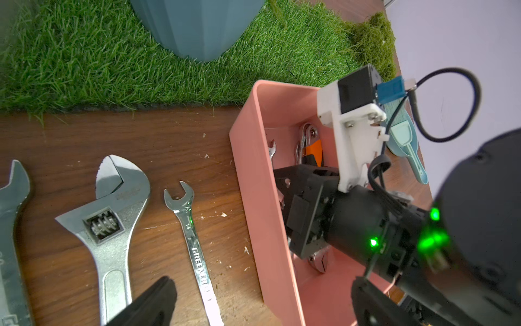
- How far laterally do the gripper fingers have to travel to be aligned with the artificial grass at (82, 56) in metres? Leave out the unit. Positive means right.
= -0.156
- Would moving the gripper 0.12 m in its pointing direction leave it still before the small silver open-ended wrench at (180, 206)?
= No
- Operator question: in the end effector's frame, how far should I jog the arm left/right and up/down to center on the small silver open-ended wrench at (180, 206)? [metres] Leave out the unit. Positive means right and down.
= (-0.084, 0.028)
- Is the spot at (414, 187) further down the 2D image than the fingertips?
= No
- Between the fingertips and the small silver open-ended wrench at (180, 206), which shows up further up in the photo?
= The small silver open-ended wrench at (180, 206)
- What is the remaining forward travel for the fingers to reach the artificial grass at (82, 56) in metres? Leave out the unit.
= 0.123
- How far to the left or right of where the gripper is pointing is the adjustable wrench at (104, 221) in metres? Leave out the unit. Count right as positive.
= -0.133
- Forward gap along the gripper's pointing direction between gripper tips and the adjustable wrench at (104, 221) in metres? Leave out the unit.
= 0.058
